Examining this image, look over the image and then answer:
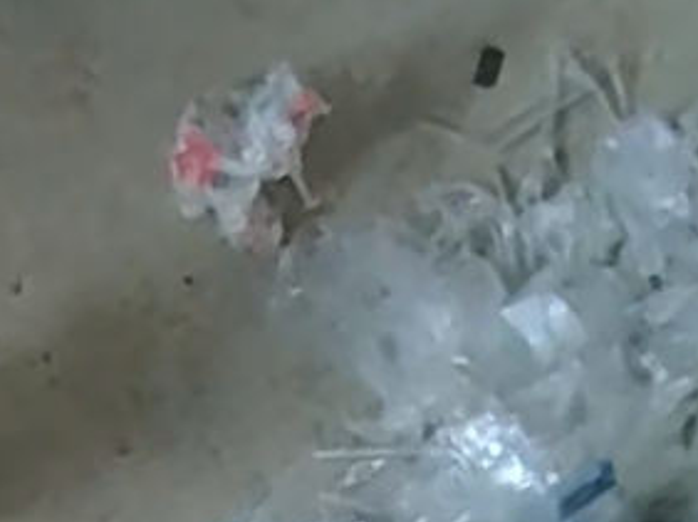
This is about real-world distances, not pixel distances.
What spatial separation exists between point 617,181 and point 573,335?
0.509 feet

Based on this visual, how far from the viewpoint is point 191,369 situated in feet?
4.080

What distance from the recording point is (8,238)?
4.115 ft

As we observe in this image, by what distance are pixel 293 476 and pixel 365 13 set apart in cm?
39.6

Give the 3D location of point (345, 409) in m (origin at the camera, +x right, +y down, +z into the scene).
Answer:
(-0.003, 0.113, 1.217)

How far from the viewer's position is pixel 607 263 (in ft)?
4.117

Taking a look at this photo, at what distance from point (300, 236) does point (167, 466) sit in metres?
0.212

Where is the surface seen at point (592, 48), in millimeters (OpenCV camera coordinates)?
(199, -175, 1340)

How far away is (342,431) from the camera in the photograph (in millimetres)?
1222

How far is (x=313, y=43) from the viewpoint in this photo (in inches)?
52.59

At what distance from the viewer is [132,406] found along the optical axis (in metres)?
1.223

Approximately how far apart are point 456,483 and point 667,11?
1.566 feet

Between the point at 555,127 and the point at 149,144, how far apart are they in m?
0.337

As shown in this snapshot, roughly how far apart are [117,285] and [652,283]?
41.2 cm

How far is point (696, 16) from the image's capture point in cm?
137.9

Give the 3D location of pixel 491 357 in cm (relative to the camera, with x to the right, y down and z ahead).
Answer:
(10.5, 7.2, 119.4)

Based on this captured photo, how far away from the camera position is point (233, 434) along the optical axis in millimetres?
1227

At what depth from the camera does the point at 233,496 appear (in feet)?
3.964
